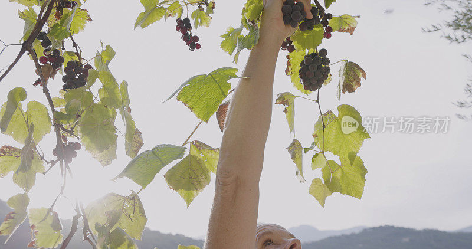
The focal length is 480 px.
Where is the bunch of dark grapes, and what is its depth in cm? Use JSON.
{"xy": [314, 70], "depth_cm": 89.5}
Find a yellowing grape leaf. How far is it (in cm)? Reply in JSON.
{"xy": [206, 92], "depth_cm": 70.8}
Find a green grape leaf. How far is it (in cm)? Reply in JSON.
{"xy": [129, 124], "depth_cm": 86.1}
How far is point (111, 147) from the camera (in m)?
0.89
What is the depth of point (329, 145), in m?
0.94
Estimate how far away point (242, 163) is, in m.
0.67
